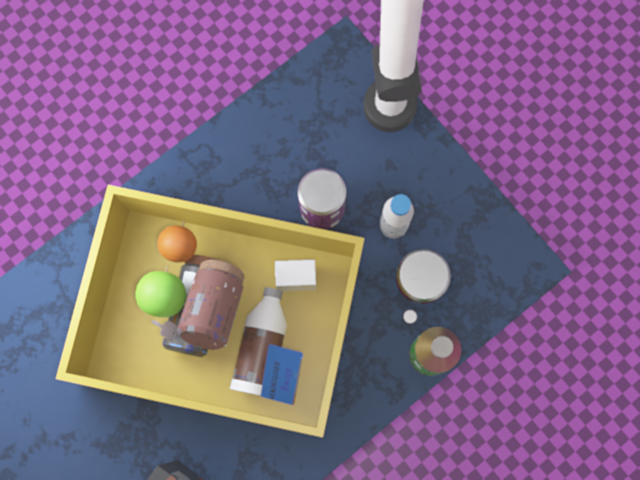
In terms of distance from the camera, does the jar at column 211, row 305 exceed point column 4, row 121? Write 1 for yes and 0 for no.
0
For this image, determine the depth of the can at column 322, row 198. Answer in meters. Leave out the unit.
1.4
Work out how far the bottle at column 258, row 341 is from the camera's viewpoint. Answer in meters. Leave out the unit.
1.4
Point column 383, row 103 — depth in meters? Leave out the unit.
1.4
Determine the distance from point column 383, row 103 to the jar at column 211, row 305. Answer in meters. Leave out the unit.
0.4
